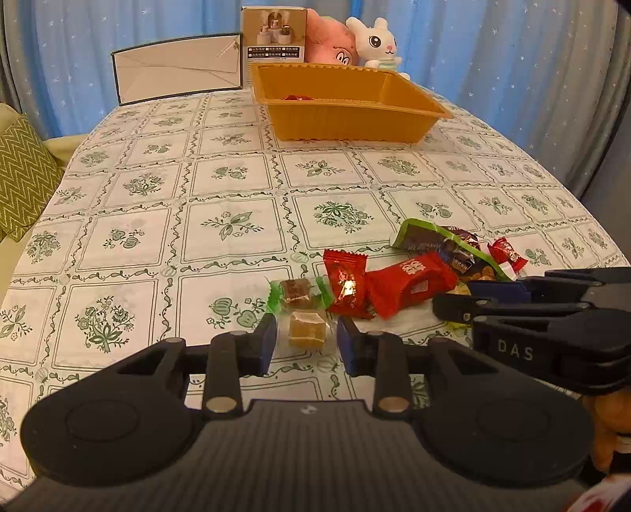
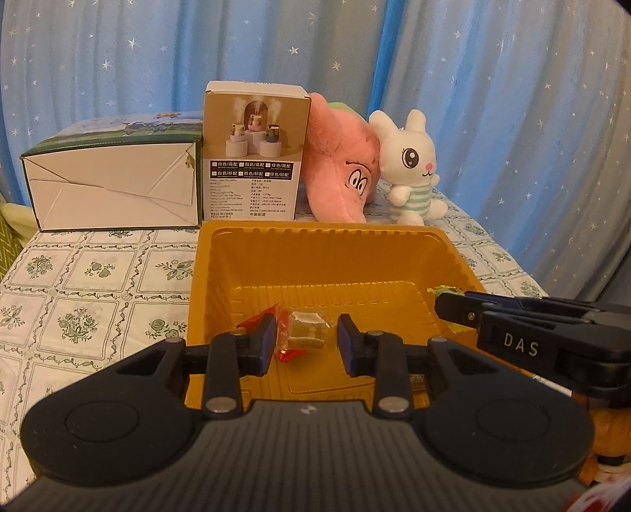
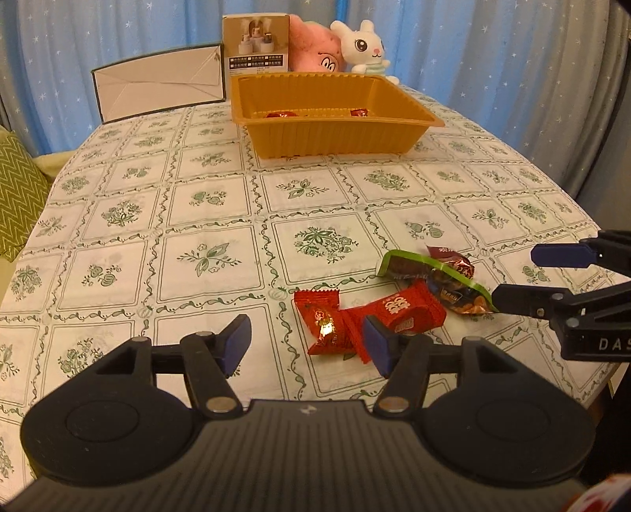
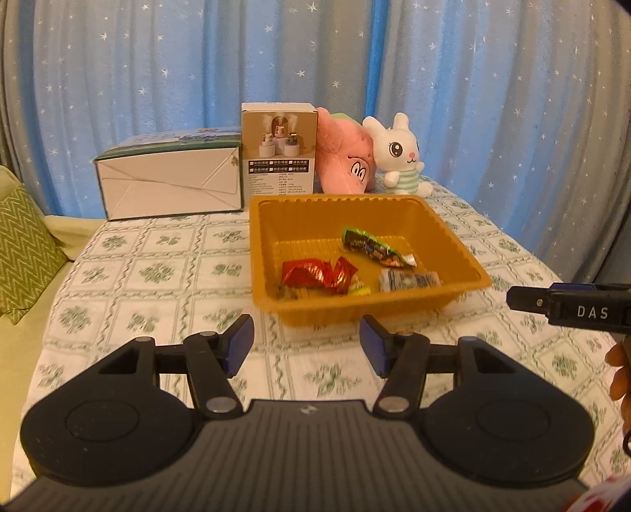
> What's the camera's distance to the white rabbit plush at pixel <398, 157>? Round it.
21 inches
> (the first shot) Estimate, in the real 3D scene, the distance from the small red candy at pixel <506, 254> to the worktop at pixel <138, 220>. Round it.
13 inches
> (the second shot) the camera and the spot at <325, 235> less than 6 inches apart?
no
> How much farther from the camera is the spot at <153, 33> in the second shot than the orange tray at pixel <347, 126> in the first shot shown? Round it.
4 inches
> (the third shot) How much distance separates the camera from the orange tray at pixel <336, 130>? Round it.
13 inches
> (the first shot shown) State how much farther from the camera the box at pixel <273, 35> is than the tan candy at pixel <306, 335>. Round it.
13 inches
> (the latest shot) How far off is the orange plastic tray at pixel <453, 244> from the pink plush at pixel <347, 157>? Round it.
11 inches
